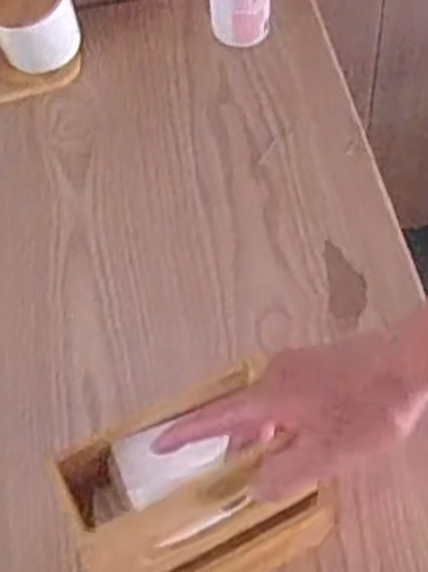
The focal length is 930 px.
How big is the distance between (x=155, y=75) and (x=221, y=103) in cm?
6.7

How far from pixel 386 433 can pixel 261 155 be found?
38.2cm

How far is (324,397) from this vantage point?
53.0 cm

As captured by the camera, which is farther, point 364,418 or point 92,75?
point 92,75

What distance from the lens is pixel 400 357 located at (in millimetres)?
513

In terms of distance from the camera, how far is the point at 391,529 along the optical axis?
0.681 meters

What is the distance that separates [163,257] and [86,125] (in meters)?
0.147

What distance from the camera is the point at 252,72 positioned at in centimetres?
86.9

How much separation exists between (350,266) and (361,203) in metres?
0.058

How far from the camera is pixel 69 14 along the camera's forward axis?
818mm

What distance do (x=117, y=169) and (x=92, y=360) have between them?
179mm

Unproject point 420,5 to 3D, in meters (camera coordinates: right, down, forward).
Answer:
(0.222, -0.299, 0.966)

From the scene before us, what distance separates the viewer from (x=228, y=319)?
0.764 m

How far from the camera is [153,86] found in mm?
857

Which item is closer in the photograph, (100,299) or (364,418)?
(364,418)

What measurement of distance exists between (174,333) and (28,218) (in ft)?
0.544

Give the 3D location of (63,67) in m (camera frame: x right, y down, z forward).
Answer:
(-0.140, -0.201, 0.844)

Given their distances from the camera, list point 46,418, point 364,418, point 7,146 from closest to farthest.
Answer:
1. point 364,418
2. point 46,418
3. point 7,146

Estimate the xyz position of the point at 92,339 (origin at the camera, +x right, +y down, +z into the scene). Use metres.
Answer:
(-0.096, 0.041, 0.752)

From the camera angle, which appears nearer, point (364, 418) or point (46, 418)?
point (364, 418)

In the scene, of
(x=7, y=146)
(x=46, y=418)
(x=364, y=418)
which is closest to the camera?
(x=364, y=418)

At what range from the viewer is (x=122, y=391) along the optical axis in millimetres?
735

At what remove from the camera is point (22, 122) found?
2.753ft
